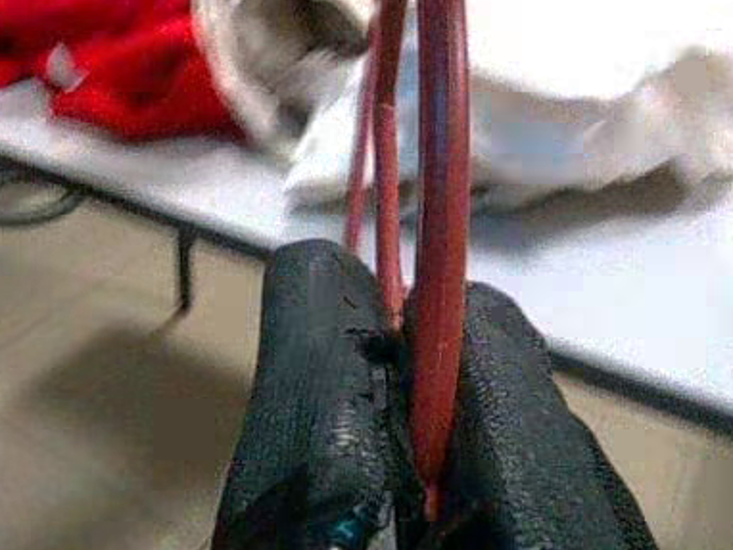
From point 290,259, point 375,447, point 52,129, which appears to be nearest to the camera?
point 375,447

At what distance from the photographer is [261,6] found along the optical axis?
17.36 inches

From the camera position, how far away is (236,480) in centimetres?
6.2

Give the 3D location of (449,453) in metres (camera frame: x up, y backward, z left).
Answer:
(-0.015, -0.065, -0.007)

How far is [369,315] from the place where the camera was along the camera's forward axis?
7.9 centimetres

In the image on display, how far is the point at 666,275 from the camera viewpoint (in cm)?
34.0

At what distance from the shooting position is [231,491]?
0.061 meters

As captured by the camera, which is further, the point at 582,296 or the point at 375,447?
the point at 582,296

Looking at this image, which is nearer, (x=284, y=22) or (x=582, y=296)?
(x=582, y=296)

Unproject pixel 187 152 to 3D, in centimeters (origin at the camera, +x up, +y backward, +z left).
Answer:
(6.5, -40.8, 9.6)

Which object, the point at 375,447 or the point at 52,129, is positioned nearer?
the point at 375,447

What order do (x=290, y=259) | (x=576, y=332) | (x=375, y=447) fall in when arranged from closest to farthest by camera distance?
(x=375, y=447)
(x=290, y=259)
(x=576, y=332)

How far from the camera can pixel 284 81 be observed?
43.6 cm

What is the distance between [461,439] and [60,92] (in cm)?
43.1

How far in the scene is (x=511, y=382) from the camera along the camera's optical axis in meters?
0.069

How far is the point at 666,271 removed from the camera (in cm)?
34.3

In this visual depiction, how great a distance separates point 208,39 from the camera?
0.431 meters

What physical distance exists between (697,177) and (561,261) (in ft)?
0.419

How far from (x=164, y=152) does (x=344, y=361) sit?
14.23 inches

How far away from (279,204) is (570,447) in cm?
31.1

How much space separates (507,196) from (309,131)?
9.9 cm

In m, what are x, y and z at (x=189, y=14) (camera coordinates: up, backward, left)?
(0.164, -0.477, 0.112)

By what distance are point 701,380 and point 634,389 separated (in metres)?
0.024
